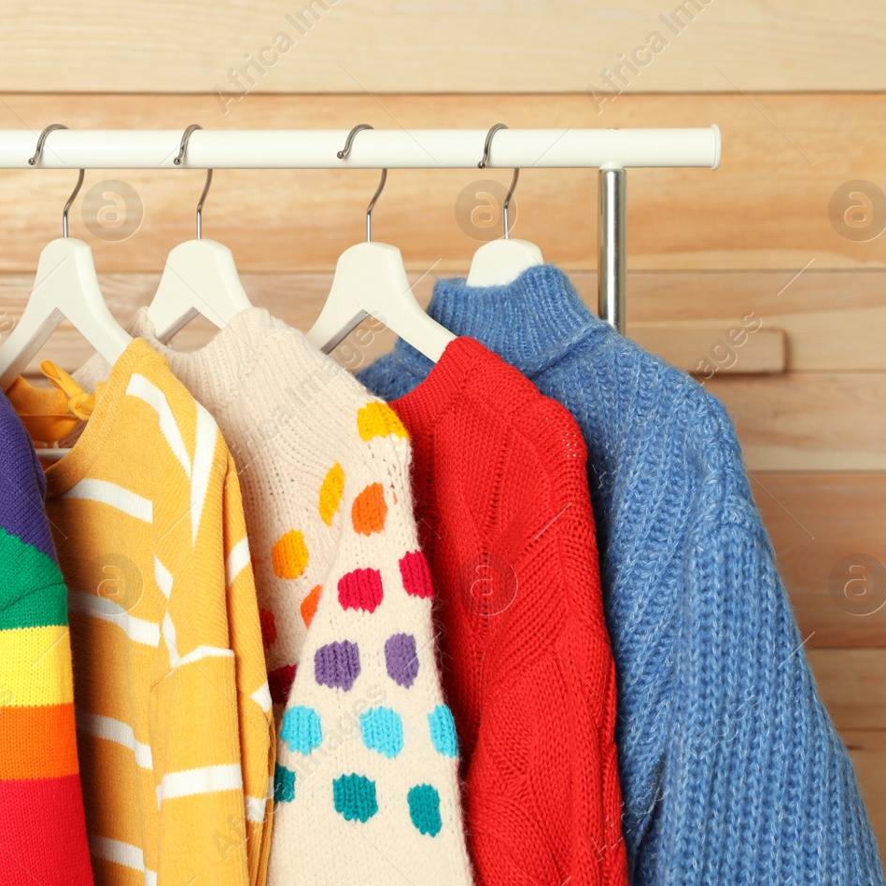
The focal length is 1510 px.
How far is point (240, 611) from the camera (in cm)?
108.9
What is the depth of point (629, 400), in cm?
113.2
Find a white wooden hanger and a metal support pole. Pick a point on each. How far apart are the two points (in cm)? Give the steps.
White wooden hanger: at (60, 298), depth ≈ 131.1 cm
Metal support pole: at (613, 248), depth ≈ 131.5 cm
Difference across the image ≈ 48.4 cm
Depth difference = 131.5 − 131.1 = 0.4 cm
Total distance = √(difference across the image² + depth difference²) = √(48.4² + 0.4²) = 48.4 cm
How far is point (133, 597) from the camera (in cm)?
117.1
